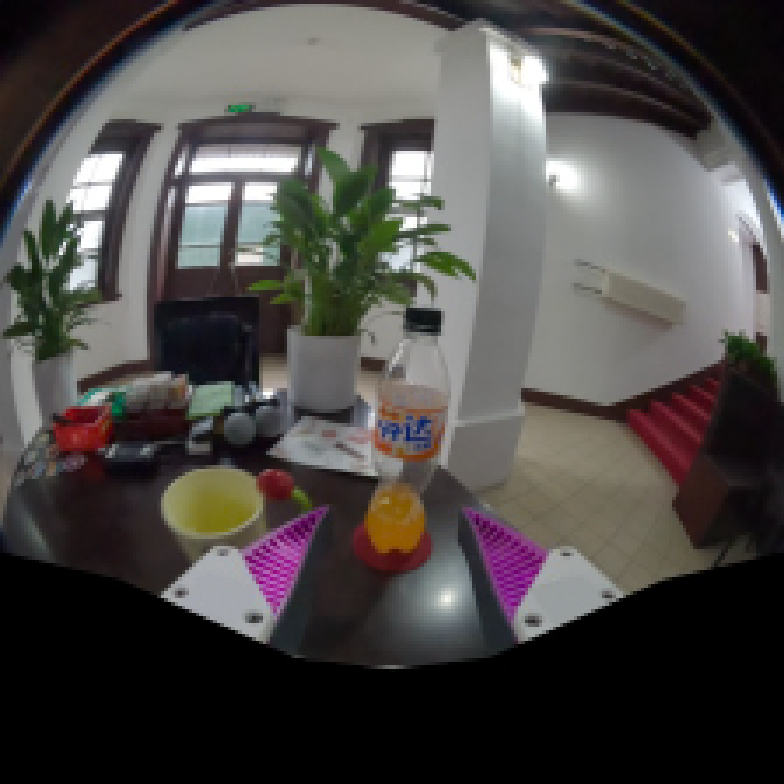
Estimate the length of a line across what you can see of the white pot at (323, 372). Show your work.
Real size ≈ 13.4 cm
Edge pixels: (288, 369), (355, 369)
Size in the image = 355 − 288 = 67 px
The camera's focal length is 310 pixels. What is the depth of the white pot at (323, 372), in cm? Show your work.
Depth = focal length × real size / size in the image = 310 × 13.4 / 67 = 62.0 cm
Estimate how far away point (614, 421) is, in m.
2.671
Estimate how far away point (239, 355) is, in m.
0.900
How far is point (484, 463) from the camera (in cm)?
143.9
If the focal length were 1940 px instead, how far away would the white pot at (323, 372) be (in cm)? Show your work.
Depth = focal length × real size / size in the image = 1940 × 13.4 / 67 = 388.0 cm
